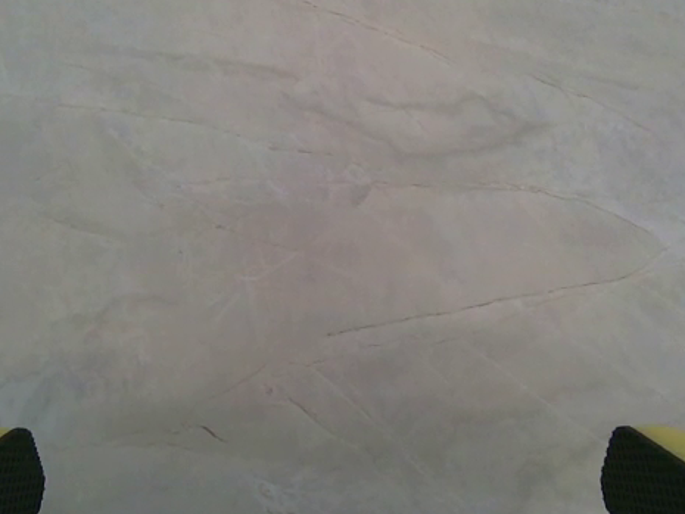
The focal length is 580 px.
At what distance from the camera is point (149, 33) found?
0.711 feet

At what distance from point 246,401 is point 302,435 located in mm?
16

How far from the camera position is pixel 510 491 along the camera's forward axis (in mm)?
142

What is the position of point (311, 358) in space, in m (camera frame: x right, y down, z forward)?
(-0.008, 0.027, 0.153)

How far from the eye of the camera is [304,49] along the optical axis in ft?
0.735

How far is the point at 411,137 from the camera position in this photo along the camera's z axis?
0.675 feet

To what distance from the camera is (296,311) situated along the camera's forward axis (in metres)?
0.161

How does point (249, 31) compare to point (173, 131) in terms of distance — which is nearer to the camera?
point (173, 131)

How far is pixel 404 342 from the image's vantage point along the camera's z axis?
0.160 meters

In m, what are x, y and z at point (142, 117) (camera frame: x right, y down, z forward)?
(-0.068, -0.048, 0.193)

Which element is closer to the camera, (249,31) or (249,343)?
(249,343)

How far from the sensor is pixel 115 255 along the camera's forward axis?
0.531 feet

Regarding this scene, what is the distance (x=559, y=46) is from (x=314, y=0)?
0.106 meters

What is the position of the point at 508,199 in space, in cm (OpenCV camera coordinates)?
(5.6, -1.9, 19.6)

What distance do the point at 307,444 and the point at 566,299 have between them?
9.0 centimetres

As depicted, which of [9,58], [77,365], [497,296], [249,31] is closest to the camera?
[77,365]

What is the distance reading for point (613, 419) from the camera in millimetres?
156

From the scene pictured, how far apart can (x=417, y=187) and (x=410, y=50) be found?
7.2cm

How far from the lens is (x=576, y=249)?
18.8cm

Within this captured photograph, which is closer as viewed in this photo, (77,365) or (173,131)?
(77,365)

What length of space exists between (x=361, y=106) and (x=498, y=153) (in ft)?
0.171

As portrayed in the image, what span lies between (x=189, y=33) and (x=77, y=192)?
85 millimetres

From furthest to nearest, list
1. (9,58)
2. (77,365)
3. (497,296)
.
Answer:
(9,58), (497,296), (77,365)
